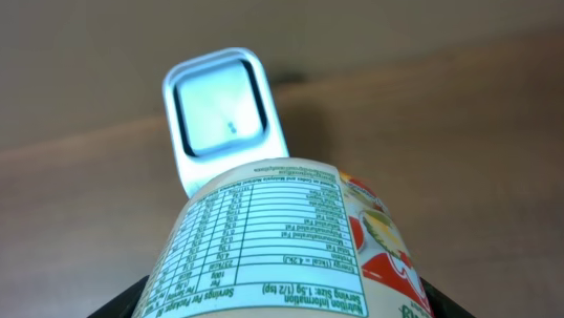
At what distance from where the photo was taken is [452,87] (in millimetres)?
351

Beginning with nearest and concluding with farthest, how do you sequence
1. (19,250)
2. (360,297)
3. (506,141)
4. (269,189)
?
(360,297), (269,189), (506,141), (19,250)

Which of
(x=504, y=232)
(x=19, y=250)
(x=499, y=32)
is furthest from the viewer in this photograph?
(x=499, y=32)

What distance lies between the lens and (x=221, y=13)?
32.6 centimetres

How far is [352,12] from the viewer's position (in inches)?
13.30

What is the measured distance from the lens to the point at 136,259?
0.305 metres

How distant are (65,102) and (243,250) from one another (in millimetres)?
410

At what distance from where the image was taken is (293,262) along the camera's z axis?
0.211 ft

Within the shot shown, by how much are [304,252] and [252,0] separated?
0.303m

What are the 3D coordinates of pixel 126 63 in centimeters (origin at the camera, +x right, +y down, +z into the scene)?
(-16.3, -10.0, 35.8)

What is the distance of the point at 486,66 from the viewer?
1.178 feet

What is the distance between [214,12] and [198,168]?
0.510 feet

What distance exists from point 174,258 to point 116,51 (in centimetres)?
33.2

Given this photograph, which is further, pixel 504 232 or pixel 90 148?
pixel 90 148

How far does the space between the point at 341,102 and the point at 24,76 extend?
1.100 ft

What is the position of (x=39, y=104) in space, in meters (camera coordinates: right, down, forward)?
(-0.277, -0.062, 0.388)

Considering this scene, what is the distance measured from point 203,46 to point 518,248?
330 millimetres

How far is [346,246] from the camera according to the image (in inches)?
2.76

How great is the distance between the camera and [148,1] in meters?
0.310

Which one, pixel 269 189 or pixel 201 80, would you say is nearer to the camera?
pixel 269 189

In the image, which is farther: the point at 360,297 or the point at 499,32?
the point at 499,32

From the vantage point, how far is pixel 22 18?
1.017 feet

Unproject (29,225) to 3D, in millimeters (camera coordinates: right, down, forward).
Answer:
(-265, 70, 354)
